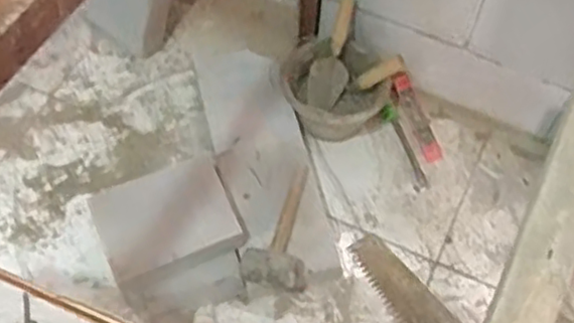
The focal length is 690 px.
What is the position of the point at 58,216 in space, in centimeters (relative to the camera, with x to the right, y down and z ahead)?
(-49.4, 12.0, 150.1)

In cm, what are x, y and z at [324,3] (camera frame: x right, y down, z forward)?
(8.3, -34.7, 153.3)

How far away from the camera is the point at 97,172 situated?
1.550 m

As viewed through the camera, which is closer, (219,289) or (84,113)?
(219,289)

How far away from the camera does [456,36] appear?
1469 millimetres

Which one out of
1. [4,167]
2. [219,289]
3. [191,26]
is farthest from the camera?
[191,26]

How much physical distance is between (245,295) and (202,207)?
215 millimetres

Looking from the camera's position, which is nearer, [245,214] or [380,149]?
[245,214]

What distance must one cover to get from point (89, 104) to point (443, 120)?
83.2cm

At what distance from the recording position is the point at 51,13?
0.690 meters

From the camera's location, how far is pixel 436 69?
1556 millimetres

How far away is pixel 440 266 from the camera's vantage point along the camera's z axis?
1.460m

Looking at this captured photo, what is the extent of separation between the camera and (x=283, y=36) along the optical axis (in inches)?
67.44

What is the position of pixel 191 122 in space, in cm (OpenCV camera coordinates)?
(-22.1, -9.1, 161.2)

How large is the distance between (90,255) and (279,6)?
76.8 centimetres

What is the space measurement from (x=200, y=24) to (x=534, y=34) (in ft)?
2.592

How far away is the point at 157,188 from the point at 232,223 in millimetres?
189

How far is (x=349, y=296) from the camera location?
141.3 cm

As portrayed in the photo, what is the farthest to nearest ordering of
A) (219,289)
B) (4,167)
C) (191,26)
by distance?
1. (191,26)
2. (4,167)
3. (219,289)

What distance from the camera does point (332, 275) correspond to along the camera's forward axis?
143.6 centimetres

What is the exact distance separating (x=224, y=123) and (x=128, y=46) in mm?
357

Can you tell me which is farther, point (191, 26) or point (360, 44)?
point (191, 26)

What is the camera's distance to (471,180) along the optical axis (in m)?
1.552
